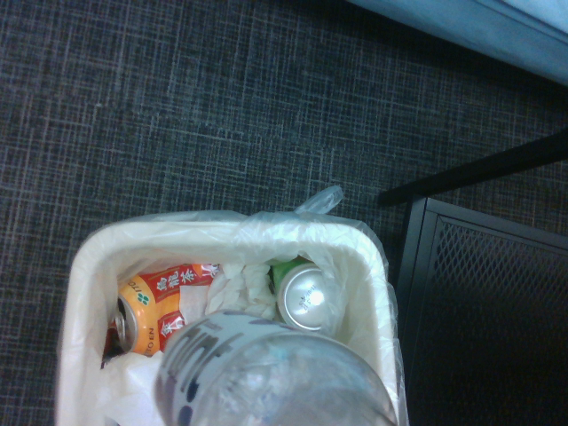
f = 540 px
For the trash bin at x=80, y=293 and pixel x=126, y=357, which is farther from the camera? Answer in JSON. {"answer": "pixel x=126, y=357"}
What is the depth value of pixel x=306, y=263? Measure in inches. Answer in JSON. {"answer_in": 16.6}
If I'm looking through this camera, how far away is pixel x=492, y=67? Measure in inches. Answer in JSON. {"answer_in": 34.0}
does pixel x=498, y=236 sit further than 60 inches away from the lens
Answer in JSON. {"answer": false}
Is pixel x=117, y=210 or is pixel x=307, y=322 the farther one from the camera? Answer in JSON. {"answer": "pixel x=117, y=210"}
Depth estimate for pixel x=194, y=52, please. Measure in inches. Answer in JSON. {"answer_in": 29.8}
